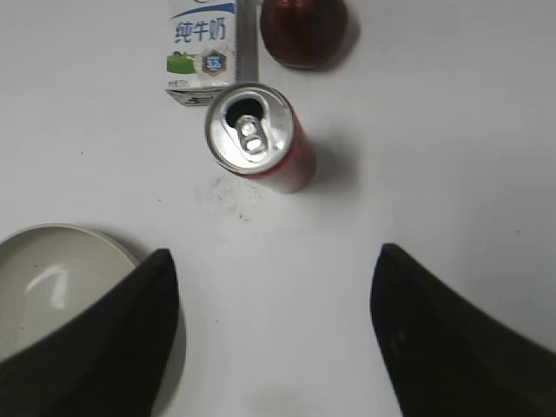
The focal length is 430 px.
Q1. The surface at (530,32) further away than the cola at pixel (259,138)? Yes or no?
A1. yes

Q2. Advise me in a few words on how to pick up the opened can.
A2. Grip gently and keep it upright.

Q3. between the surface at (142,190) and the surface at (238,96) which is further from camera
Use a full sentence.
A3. Comparing the surface at (142,190) with the surface at (238,96), the object at greater depth is the surface at (142,190).

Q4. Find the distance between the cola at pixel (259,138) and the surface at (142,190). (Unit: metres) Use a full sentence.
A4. The cola at pixel (259,138) and the surface at (142,190) sit about 0.203 metres from each other.

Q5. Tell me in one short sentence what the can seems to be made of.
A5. The can seems to be made of thin metal.

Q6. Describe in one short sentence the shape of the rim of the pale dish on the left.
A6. Its rim looks round.

